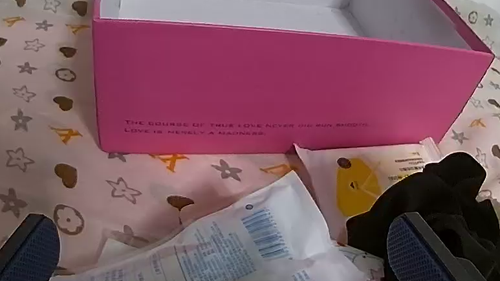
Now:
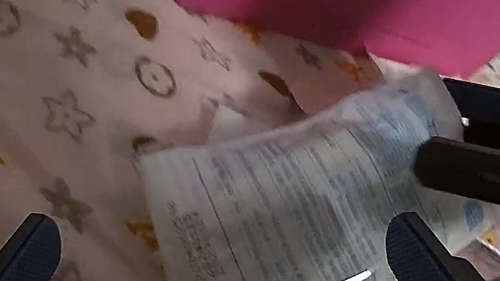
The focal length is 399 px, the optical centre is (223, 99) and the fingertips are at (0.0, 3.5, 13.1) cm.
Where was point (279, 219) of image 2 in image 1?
out of view
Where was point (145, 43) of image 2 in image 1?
[67, 191]
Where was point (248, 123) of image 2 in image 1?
[126, 250]
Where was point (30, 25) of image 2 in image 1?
out of view
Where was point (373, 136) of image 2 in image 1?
[195, 260]
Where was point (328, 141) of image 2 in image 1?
[156, 267]
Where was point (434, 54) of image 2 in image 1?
[383, 128]
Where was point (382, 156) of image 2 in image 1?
[198, 277]
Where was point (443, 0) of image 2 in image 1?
[364, 81]
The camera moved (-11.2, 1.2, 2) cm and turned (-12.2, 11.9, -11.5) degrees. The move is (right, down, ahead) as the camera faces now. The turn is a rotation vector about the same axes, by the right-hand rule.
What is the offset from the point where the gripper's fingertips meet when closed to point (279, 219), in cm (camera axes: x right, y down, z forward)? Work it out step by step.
Same point in image 1: out of view, so can't triangulate
Depth ≈ 12.3 cm
Right of the camera = (x - centre x) · depth / focal length = (279 - 223) · 12.3 / 399 = 1.7 cm
Down from the camera = (y - centre y) · depth / focal length = (219 - 99) · 12.3 / 399 = 3.7 cm
Offset = (right, down, depth) - fingertips = (1.7, 3.7, 12.3) - (0.0, 3.5, 13.1) = (1.7, 0.2, -0.8) cm
Between the fingers? yes
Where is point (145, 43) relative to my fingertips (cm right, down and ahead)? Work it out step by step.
Same point in image 1: (67, 191)
Lens distortion: too large to triangulate
Depth ≈ 19.1 cm
Right of the camera = (x - centre x) · depth / focal length = (145 - 223) · 19.1 / 399 = -3.7 cm
Down from the camera = (y - centre y) · depth / focal length = (43 - 99) · 19.1 / 399 = -2.7 cm
Offset = (right, down, depth) - fingertips = (-3.7, -2.7, 19.1) - (0.0, 3.5, 13.1) = (-3.7, -6.2, 6.0) cm
Between the fingers? no
